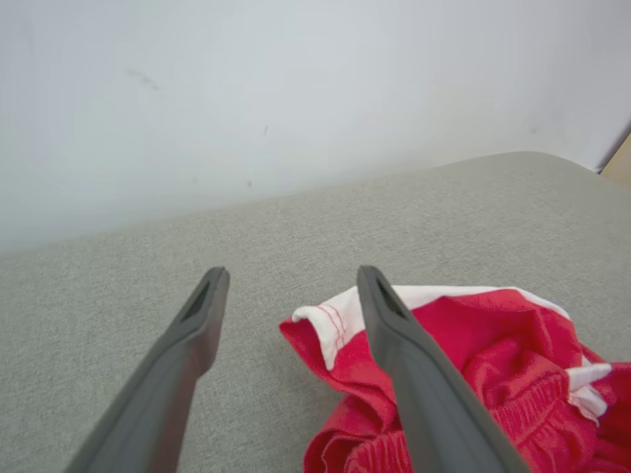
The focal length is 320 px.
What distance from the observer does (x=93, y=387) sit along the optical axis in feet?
0.537

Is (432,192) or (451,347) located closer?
(451,347)

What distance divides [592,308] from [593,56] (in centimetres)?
79.9

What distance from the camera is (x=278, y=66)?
42.7 cm

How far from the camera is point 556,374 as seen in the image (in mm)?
158

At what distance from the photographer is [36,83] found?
0.307 m

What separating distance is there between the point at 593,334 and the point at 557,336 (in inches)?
3.68

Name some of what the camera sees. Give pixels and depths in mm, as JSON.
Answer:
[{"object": "garment", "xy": [489, 368], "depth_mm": 168}]

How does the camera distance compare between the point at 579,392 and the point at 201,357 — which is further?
the point at 579,392

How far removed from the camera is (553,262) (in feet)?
0.972

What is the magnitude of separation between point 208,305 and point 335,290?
0.526ft

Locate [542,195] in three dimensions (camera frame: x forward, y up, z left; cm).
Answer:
(40.1, 4.9, -26.6)

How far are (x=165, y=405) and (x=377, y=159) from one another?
622 millimetres

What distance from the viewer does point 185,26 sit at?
1.131 feet

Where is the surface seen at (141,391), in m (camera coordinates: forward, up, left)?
(0.059, -0.030, 0.033)

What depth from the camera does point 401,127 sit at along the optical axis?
2.000 ft

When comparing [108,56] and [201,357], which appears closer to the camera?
[201,357]

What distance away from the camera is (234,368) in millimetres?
182
